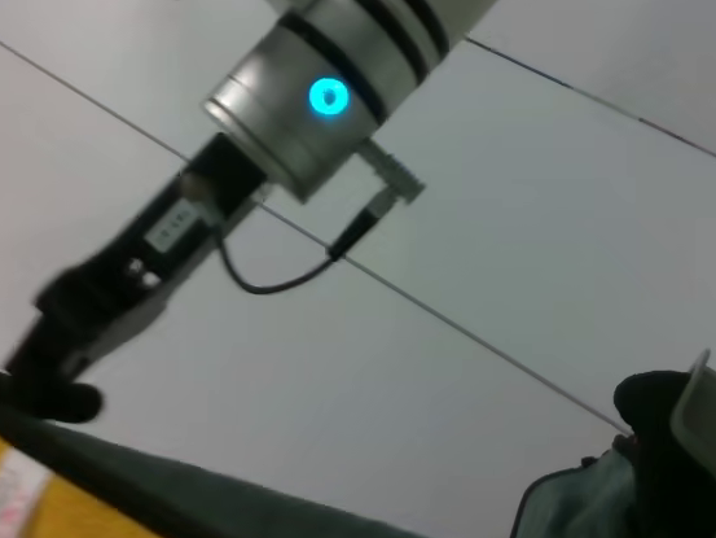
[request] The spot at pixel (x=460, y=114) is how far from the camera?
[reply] approx. 80 centimetres
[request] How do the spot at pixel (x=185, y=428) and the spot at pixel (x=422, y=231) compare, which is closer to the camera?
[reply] the spot at pixel (x=185, y=428)
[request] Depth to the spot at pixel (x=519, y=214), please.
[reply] approx. 72 centimetres
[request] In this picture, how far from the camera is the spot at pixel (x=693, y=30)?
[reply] approx. 79 centimetres
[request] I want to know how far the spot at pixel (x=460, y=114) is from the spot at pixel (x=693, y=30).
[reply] approx. 24 centimetres
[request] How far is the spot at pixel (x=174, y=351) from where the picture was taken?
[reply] approx. 61 centimetres
